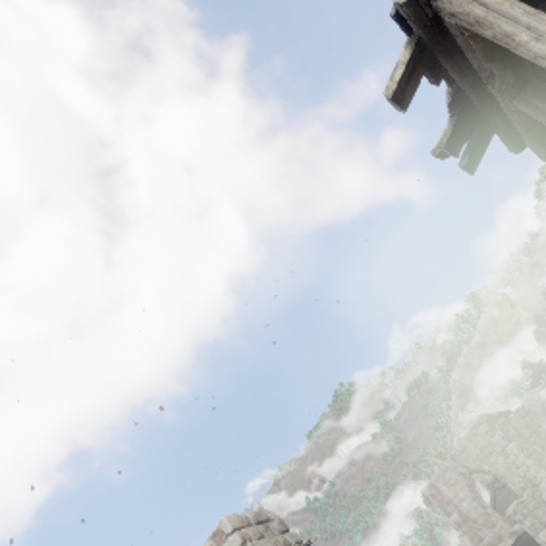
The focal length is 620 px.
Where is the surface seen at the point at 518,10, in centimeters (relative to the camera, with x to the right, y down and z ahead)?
(237, -252, 568)

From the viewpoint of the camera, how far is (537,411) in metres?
33.2

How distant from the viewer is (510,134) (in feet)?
32.2

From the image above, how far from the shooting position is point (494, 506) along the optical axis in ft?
145

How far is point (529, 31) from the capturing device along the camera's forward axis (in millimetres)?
5558

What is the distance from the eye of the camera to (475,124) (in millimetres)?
9542

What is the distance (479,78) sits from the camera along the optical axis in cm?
810

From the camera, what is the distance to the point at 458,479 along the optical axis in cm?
3484

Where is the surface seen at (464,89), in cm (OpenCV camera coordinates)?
(268, -254, 828)

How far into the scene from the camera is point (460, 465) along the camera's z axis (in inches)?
1373

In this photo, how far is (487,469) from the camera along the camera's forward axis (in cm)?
3385
